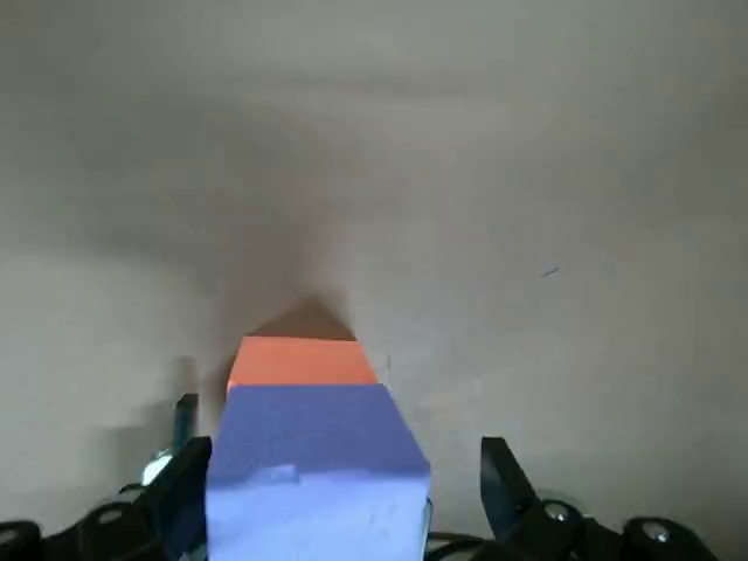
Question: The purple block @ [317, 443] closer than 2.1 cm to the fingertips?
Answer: no

